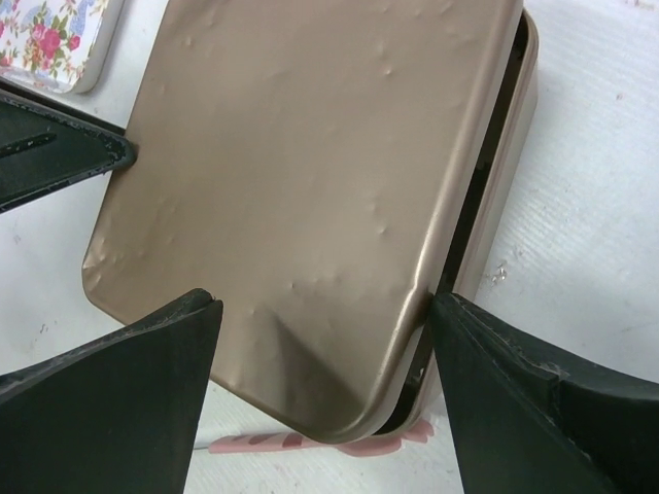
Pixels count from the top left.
distance camera to the surface at (191, 23):
22 centimetres
closer one (the surface at (588, 429), the tin seen at (508, 153)):
The surface at (588, 429)
the surface at (101, 342) depth from viewpoint:
10 centimetres
